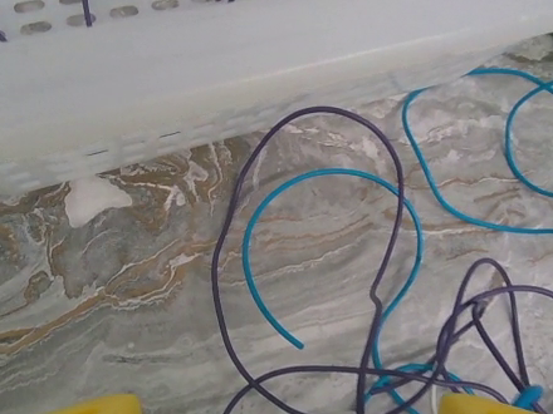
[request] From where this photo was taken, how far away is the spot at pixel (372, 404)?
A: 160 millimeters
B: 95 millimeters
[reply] A
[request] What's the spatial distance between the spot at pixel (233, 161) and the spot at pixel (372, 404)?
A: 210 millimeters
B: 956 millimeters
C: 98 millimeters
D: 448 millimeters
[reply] C
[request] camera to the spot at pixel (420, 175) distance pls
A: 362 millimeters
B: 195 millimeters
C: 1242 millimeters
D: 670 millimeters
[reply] B
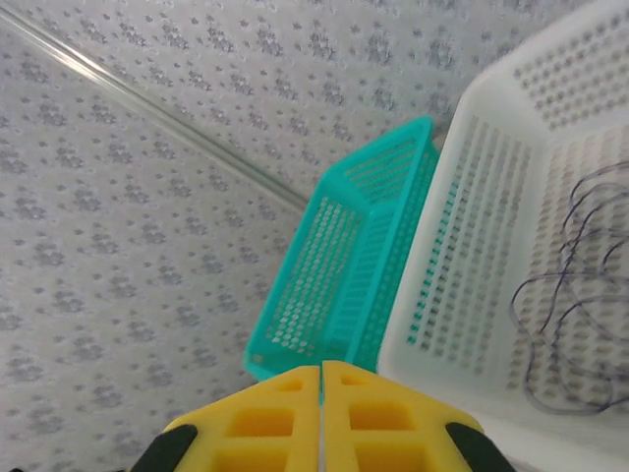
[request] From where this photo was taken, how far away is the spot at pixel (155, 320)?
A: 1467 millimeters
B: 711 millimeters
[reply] B
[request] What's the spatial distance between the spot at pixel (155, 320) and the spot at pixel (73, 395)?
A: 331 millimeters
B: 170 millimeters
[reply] B
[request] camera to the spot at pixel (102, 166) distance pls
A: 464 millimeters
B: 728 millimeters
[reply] B
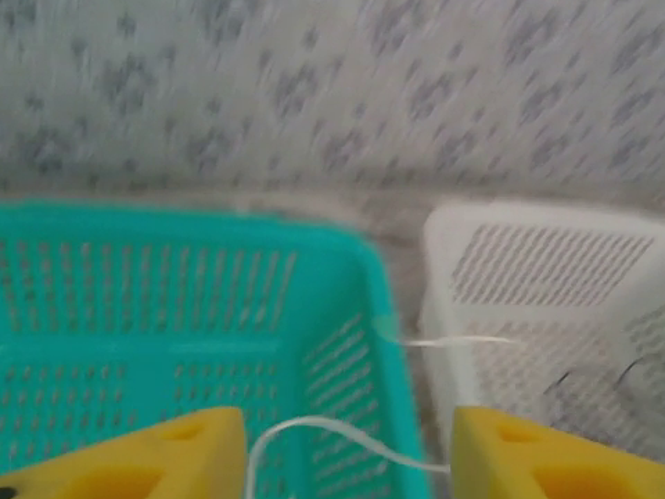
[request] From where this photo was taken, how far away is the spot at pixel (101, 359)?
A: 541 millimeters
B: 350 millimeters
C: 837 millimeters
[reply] B
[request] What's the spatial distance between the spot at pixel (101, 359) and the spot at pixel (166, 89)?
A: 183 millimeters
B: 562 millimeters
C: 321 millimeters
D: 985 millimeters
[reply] A
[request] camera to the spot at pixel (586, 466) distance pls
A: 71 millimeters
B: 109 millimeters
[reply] A
